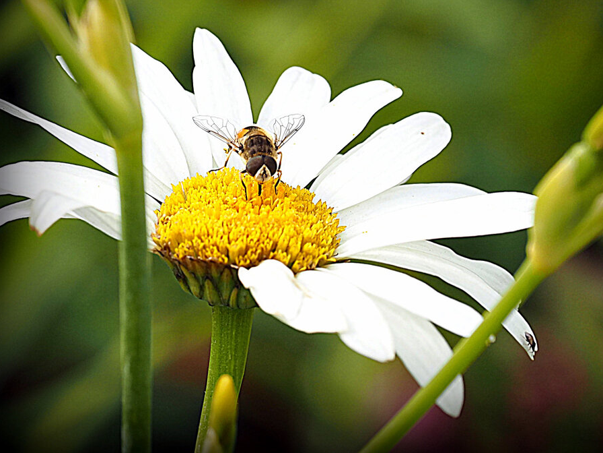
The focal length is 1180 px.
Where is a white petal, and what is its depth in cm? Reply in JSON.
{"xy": [441, 221], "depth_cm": 14.4}
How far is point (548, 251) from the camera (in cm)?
10.8
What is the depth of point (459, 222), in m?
0.143
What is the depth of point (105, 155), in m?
0.155
